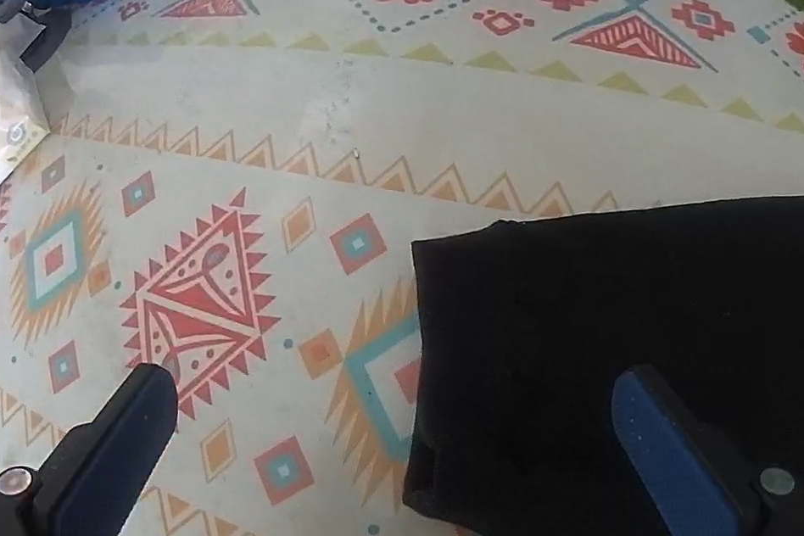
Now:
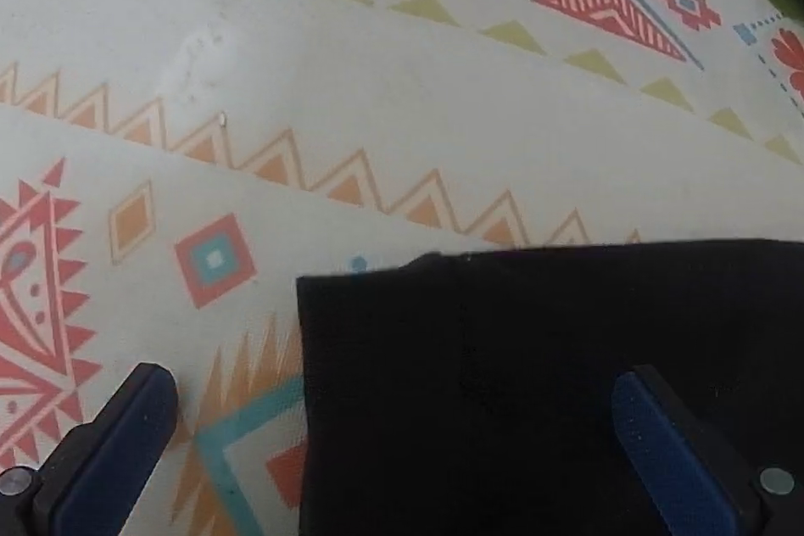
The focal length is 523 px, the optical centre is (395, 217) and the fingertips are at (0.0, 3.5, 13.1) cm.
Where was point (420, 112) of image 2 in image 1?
[492, 135]
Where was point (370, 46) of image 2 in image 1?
[453, 93]
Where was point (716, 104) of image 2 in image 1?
[728, 98]
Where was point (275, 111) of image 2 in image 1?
[392, 145]
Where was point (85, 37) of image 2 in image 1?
[247, 106]
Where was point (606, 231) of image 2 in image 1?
[634, 201]
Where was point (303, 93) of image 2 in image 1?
[410, 131]
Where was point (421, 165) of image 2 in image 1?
[495, 171]
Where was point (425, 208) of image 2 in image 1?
[498, 198]
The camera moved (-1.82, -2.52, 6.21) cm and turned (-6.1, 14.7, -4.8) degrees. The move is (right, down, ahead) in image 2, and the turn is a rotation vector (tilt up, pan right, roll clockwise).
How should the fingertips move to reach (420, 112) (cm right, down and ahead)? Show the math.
Same point in image 1: (492, 135)
Lens distortion: too large to triangulate
Depth ~ 15.2 cm
Right of the camera = (x - centre x) * depth / focal length = (420 - 395) * 15.2 / 523 = 0.7 cm
Down from the camera = (y - centre y) * depth / focal length = (112 - 217) * 15.2 / 523 = -3.1 cm
Offset = (right, down, depth) - fingertips = (0.7, -3.1, 15.2) - (0.0, 3.5, 13.1) = (0.7, -6.6, 2.1) cm
Would closing now pinch that exact spot? no
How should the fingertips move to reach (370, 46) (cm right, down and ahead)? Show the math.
Same point in image 1: (453, 93)
Lens distortion: too large to triangulate
Depth ~ 15.9 cm
Right of the camera ~ -0.8 cm
Down from the camera ~ -5.4 cm
Offset = (right, down, depth) - fingertips = (-0.8, -5.4, 15.9) - (0.0, 3.5, 13.1) = (-0.8, -8.9, 2.8) cm
Would closing now pinch that exact spot? no
